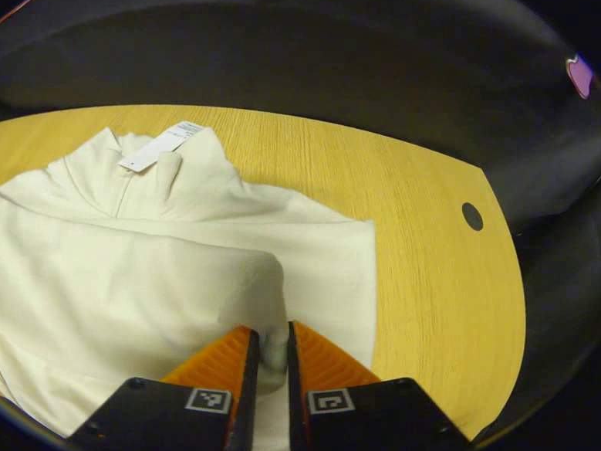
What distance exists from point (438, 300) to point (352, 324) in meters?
0.132

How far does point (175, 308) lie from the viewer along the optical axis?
0.155m

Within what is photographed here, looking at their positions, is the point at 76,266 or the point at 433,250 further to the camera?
the point at 433,250

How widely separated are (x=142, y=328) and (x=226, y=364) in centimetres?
10.6

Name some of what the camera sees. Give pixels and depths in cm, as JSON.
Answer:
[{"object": "cream fleece sleeve", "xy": [128, 287], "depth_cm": 15.4}, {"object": "round wooden table", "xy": [437, 279], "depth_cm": 27.1}]

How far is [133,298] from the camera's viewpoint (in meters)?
0.151

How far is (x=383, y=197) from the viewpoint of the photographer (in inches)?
12.62

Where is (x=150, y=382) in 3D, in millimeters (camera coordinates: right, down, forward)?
(-57, 71, 64)

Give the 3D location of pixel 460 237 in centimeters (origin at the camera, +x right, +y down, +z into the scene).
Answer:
(24.5, 2.1, 31.8)

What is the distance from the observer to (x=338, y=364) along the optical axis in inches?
3.77

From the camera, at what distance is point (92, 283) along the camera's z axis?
0.498 feet

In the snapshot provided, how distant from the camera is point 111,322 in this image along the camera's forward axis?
0.478ft

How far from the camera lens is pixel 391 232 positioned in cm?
29.4

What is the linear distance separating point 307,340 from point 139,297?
0.131 m

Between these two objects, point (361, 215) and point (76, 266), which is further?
point (361, 215)

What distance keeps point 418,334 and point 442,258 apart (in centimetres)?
12.1

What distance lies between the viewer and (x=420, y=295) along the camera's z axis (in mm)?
255
